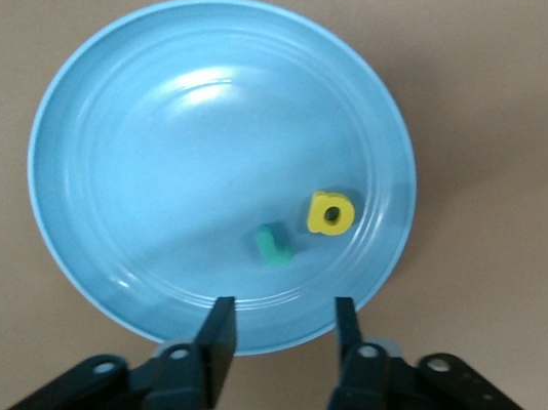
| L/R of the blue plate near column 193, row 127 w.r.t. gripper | left |
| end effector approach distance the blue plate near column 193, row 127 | 5.6 centimetres |
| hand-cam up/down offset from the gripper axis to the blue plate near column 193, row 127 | 8.0 centimetres up |
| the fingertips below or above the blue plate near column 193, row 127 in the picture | below |
